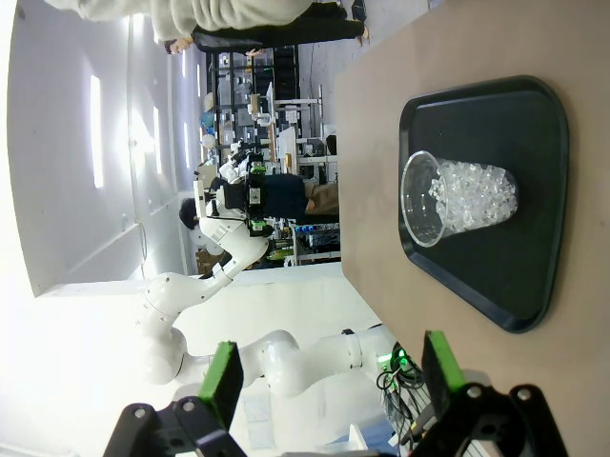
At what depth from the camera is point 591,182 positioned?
22.1cm

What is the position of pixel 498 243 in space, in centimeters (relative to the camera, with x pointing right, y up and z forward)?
(25.4, -0.5, 39.2)

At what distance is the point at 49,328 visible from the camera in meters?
1.092

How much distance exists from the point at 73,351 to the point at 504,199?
1.431m

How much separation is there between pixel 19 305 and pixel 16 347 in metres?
0.187

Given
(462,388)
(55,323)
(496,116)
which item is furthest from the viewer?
(55,323)

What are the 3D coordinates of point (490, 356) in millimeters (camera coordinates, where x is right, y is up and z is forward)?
(272, -166, 420)

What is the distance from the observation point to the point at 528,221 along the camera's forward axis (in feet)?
1.066

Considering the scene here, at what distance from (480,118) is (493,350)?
0.314 meters

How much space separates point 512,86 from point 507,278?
0.229 m

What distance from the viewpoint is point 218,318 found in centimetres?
119.3

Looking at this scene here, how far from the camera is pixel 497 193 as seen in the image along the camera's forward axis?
29.0cm

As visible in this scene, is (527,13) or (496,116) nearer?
(527,13)

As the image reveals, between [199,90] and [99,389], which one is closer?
[99,389]

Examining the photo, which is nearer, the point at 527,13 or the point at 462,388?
the point at 462,388

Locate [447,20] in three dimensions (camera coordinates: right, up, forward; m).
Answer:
(0.218, 0.319, 0.402)

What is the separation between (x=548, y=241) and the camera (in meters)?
0.293

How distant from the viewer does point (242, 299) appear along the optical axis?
47.19 inches

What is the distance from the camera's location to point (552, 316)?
0.290 metres

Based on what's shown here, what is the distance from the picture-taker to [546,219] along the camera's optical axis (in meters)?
0.293

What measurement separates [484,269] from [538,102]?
23.8 cm

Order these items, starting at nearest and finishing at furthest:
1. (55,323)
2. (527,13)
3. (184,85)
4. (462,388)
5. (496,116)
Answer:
(462,388), (527,13), (496,116), (55,323), (184,85)

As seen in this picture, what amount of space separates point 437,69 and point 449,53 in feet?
0.157
